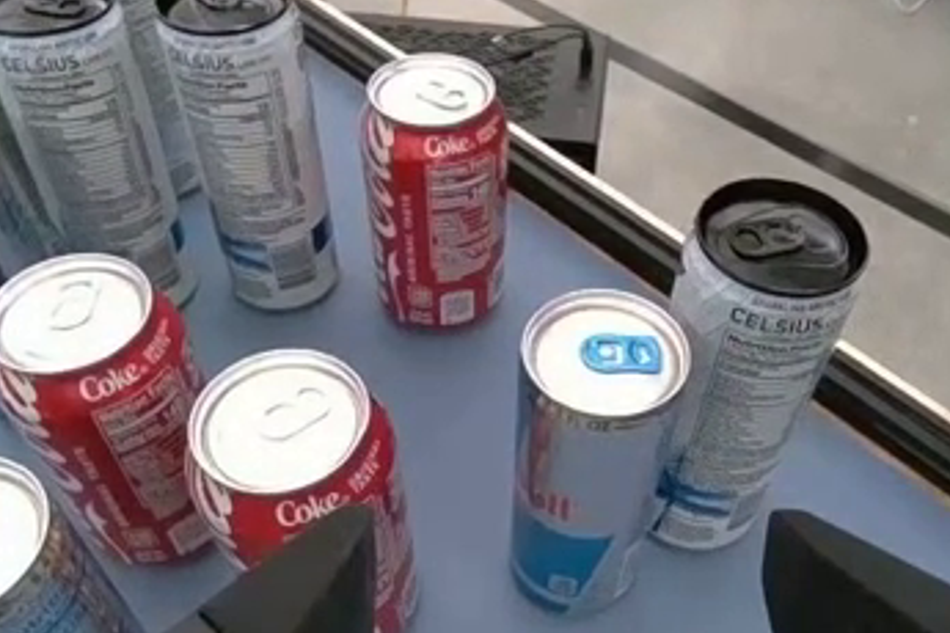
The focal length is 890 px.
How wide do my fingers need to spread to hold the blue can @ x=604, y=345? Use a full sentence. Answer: The true width of the blue can @ x=604, y=345 is 4.8 cm.
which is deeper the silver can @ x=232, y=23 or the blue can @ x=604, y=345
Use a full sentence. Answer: Out of the silver can @ x=232, y=23 and the blue can @ x=604, y=345, the one further from the camera is the silver can.
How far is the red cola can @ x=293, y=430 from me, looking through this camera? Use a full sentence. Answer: The camera is separated from the red cola can @ x=293, y=430 by 26.5 cm.
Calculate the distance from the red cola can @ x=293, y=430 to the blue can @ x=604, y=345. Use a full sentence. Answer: distance from the red cola can @ x=293, y=430 to the blue can @ x=604, y=345 is roughly 9.7 cm
